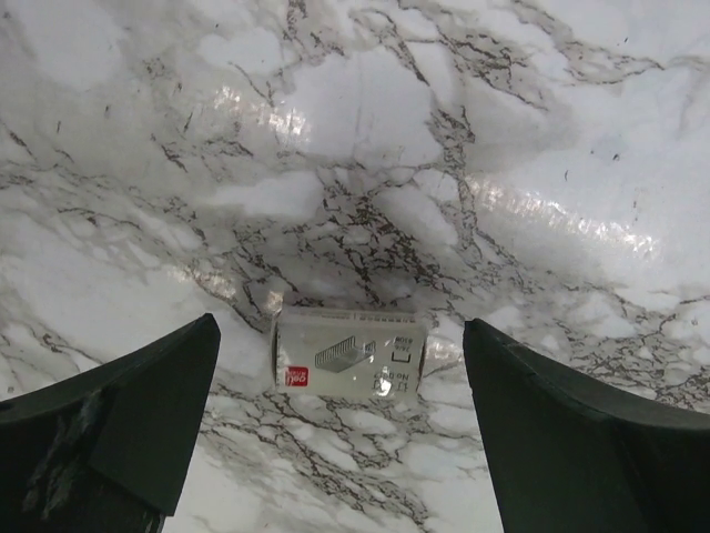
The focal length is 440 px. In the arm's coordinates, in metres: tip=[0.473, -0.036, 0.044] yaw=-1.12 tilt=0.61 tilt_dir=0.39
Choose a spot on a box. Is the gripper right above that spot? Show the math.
Box: pixel (328, 352)
Where the gripper would land: (339, 311)
Offset right in the picture ≈ -0.004 m
Offset up in the picture ≈ -0.013 m
Picture right, in the arm's axes = (cos(yaw), sin(yaw)) = (cos(-1.12), sin(-1.12)) = (0.436, -0.900)
Picture up, in the arm's axes = (-sin(yaw), cos(yaw)) = (0.900, 0.436)
Move = offset right * picture right + offset up * picture up = -0.004 * (0.436, -0.900) + (-0.013) * (0.900, 0.436) = (-0.013, -0.002) m
Target = tip + move = (0.473, -0.036) + (-0.013, -0.002) = (0.460, -0.038) m
Length of the move = sqrt((-0.013)^2 + (-0.002)^2) = 0.013 m
Lined up (within 0.02 m)? 0.013 < 0.02, so yes
